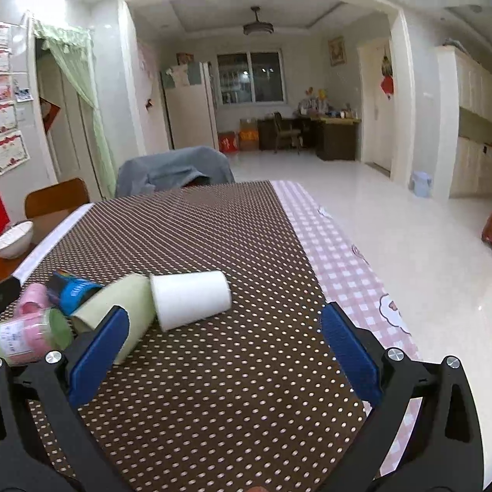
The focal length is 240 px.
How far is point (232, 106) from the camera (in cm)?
430.3
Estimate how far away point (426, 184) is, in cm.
203.1
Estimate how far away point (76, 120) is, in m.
1.801
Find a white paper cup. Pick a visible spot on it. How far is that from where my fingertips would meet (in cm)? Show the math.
Where the fingertips would meet: pixel (227, 305), depth ≈ 12.9 cm
White paper cup: pixel (184, 299), depth ≈ 26.3 cm
Forward = object depth − fingertip depth = 26.3 − 12.9 = 13.4 cm
Right of the fingertips ≈ -4.7 cm
Down from the fingertips ≈ 3.1 cm
Distance = √(forward² + right² + down²) = √(13.4² + (-4.7)² + 3.1²) = 14.5 cm
